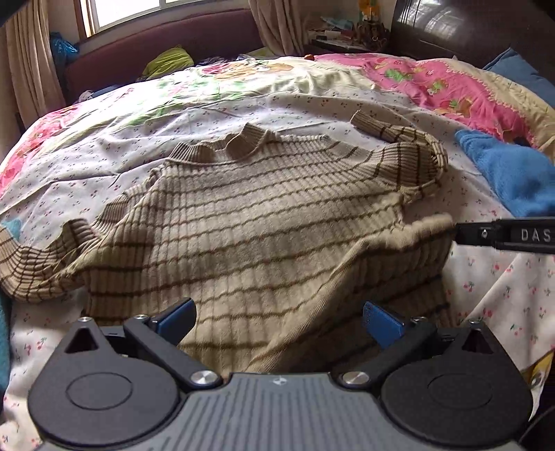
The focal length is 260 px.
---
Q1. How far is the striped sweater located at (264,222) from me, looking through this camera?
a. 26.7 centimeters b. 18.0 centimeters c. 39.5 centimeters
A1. a

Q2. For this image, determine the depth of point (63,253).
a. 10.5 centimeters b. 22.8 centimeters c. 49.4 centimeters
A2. b

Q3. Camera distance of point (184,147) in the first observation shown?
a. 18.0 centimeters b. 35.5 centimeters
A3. b

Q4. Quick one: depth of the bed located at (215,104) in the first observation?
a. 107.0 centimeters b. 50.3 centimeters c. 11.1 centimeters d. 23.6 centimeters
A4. b

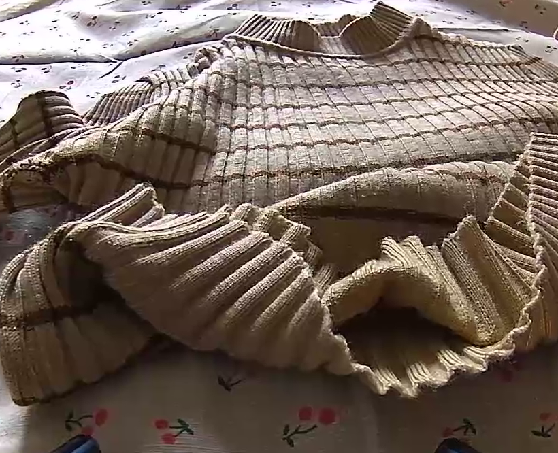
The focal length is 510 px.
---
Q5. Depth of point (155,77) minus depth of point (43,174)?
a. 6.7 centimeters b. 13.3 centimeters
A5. b

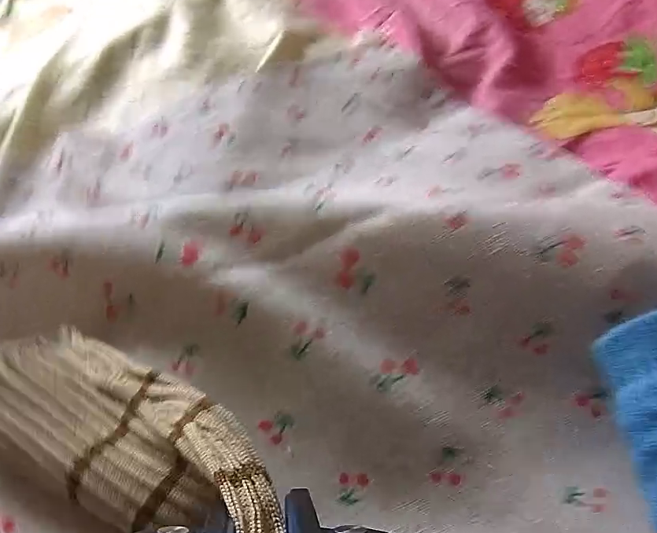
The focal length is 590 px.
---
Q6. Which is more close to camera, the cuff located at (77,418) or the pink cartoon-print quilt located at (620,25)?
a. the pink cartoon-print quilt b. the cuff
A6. b

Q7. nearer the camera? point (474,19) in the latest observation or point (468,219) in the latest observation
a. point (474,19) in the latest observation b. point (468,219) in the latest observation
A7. b

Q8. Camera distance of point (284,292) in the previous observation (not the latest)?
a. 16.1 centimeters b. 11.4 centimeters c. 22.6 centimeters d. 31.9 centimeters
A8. a

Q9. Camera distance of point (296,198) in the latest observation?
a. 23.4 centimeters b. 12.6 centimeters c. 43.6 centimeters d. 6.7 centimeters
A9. a

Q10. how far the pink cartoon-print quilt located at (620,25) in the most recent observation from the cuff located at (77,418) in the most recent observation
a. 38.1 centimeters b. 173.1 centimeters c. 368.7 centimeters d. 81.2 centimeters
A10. a

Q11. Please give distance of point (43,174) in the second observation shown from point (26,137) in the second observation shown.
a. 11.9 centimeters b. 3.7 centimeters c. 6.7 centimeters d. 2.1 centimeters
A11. c

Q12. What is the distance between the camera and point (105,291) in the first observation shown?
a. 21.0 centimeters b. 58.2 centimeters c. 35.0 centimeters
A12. a

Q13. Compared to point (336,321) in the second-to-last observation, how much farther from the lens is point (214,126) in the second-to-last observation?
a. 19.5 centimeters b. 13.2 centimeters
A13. b

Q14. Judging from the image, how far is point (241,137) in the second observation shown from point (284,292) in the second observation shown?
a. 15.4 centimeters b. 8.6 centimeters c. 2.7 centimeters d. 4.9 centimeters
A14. a

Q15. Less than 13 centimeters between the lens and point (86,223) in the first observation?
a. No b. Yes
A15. a

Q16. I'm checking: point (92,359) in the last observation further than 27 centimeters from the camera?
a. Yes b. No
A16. b

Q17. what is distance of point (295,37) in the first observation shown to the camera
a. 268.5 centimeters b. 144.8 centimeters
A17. b

